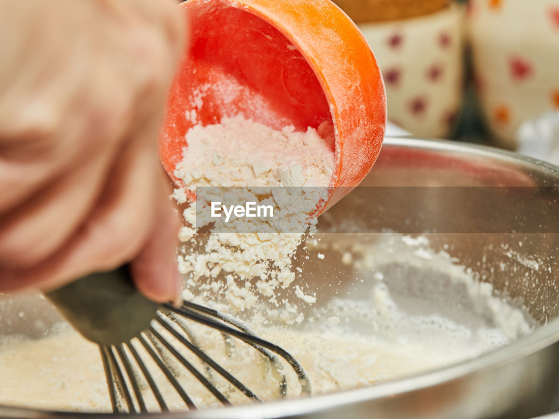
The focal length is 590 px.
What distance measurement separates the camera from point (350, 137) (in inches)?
16.0

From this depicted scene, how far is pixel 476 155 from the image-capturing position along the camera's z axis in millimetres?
553

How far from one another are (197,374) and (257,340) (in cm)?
5

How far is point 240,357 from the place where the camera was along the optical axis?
553mm

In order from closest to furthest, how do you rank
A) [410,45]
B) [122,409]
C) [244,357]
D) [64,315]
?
[64,315], [122,409], [244,357], [410,45]

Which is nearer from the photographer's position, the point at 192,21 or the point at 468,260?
the point at 192,21

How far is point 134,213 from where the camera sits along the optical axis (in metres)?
0.21

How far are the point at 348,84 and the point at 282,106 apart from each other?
0.10 m

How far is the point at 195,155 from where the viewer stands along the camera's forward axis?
0.49 m

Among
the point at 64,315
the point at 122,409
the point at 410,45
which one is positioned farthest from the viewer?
the point at 410,45

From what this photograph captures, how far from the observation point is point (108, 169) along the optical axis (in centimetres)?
20

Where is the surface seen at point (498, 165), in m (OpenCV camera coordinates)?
(0.20, -0.04, 0.54)

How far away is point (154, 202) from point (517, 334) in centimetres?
43

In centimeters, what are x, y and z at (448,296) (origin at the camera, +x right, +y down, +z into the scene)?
(17, 9, 61)

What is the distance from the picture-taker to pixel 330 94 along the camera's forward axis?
392mm

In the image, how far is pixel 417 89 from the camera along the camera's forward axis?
3.75 ft

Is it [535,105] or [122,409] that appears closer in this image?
[122,409]

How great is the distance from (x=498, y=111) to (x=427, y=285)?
0.71 meters

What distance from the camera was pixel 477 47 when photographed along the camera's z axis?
1183 mm

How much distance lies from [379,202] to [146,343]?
1.03 feet

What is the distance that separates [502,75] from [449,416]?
1.00 m

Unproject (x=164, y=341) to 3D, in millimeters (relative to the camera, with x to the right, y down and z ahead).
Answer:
(-72, 83, 371)

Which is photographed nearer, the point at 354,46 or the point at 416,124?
the point at 354,46
